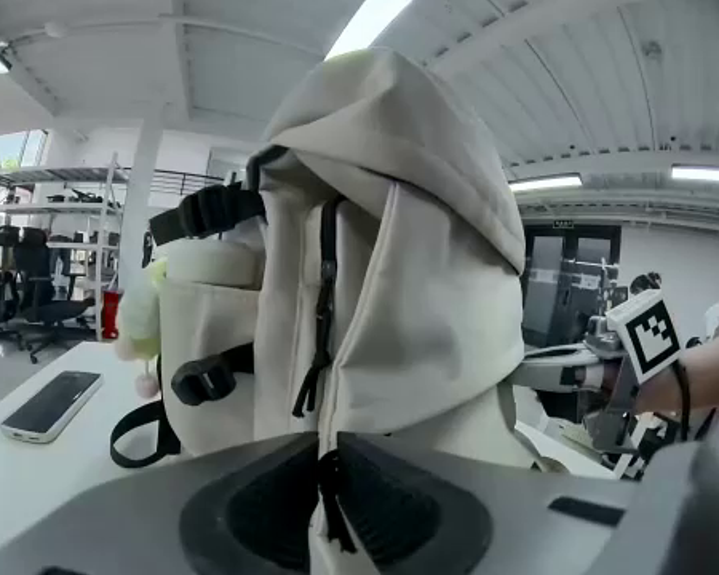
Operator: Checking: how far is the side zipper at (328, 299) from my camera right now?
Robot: 5.2 inches
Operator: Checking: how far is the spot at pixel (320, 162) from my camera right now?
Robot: 5.0 inches
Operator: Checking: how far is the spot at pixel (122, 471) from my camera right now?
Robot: 4.4 inches
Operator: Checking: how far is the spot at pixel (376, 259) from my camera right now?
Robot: 4.8 inches
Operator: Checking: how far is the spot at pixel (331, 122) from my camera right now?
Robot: 4.7 inches
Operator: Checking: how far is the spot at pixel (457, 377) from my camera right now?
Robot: 6.0 inches
